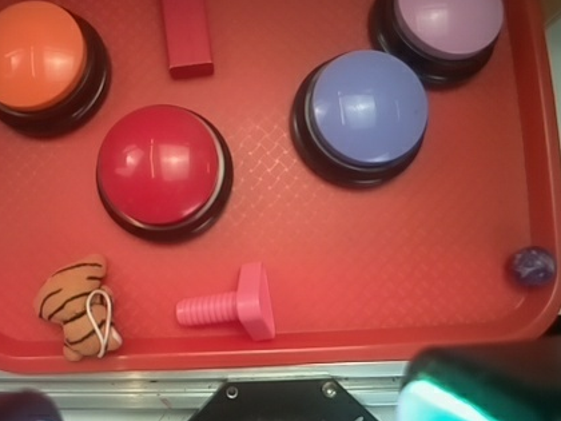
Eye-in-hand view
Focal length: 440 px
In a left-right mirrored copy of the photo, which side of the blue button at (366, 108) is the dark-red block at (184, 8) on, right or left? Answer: right
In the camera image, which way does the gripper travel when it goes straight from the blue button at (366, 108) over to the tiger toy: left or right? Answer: left
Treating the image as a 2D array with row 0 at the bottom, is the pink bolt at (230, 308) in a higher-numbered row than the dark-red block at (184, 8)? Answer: no
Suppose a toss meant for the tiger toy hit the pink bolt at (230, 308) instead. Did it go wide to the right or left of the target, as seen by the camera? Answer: right
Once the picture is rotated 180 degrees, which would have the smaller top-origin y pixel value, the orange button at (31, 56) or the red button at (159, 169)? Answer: the red button
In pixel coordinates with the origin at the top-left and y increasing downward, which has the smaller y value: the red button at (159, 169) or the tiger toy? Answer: the red button
